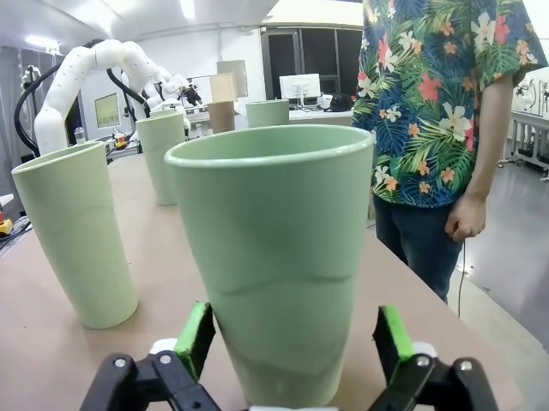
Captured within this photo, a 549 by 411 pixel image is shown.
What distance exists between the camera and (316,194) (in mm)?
85

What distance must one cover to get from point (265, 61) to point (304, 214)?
648.1cm

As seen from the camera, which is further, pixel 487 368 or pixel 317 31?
pixel 317 31

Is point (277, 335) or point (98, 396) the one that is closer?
point (98, 396)

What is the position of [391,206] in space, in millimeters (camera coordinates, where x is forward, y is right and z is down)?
(700, 277, -21)

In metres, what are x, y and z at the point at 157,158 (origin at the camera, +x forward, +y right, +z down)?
(0.509, -0.205, -0.099)

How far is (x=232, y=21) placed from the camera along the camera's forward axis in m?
5.36

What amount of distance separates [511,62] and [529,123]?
14.466ft

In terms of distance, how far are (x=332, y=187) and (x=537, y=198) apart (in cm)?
372.9

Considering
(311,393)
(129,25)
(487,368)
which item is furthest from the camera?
(129,25)

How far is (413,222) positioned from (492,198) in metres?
2.74

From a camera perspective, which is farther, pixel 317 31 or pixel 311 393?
pixel 317 31

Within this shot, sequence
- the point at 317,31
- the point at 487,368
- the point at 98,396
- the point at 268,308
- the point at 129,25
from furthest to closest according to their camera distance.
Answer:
1. the point at 317,31
2. the point at 129,25
3. the point at 487,368
4. the point at 268,308
5. the point at 98,396

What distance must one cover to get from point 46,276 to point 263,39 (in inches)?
252.53

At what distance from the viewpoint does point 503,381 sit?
0.15m

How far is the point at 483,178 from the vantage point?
521 millimetres

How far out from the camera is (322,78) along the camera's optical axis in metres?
6.02

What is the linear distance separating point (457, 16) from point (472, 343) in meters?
0.56

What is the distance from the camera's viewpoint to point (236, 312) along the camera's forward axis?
11.3cm

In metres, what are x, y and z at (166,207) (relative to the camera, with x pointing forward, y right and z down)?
(0.537, -0.195, -0.014)

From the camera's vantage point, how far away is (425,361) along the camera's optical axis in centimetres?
8.2

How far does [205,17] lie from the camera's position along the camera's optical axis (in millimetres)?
4844

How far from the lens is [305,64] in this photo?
586.7 centimetres
